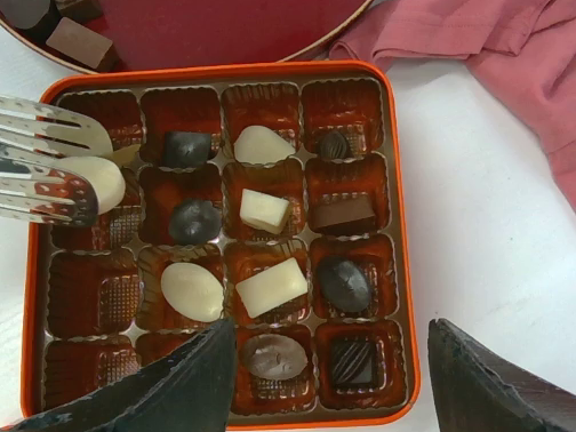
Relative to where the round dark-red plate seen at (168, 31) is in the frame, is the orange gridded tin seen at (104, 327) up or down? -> down
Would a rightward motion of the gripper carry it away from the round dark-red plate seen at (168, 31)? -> yes
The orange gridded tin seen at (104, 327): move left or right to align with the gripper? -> right
